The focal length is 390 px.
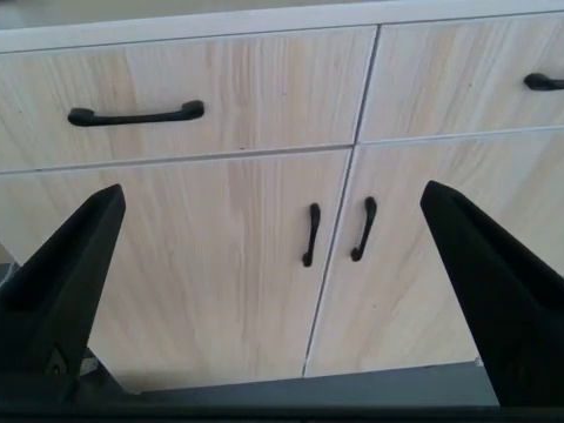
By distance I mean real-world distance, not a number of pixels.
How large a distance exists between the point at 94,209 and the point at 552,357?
0.356ft

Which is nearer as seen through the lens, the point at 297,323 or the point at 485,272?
the point at 485,272

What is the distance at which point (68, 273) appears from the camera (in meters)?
0.08

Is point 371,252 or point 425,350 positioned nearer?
point 371,252

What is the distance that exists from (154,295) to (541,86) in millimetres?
563

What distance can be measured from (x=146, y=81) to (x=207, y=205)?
0.561 feet

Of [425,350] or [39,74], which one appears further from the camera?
[425,350]

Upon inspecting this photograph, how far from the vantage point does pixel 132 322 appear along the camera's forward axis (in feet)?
2.19

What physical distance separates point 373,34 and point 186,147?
201 mm

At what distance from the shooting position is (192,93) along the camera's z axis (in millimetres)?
342

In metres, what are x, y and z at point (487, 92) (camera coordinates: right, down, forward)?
(0.207, -0.121, 0.408)

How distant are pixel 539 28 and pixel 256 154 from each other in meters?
0.28

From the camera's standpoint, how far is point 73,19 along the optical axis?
12.18 inches

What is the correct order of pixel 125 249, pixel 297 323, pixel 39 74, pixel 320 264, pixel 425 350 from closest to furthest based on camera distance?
pixel 39 74 < pixel 125 249 < pixel 320 264 < pixel 297 323 < pixel 425 350

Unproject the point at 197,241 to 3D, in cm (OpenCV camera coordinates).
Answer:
(-11.3, 4.0, 50.9)

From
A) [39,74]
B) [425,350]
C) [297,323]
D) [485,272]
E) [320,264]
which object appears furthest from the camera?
[425,350]

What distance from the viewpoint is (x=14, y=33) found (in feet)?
0.96

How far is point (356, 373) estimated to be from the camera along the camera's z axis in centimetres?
104.6

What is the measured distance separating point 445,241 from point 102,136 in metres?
0.34

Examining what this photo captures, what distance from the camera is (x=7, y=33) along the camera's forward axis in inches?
11.48

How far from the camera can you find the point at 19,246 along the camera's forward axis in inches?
18.11

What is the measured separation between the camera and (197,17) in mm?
303

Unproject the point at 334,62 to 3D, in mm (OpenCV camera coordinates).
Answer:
(46, -132, 347)
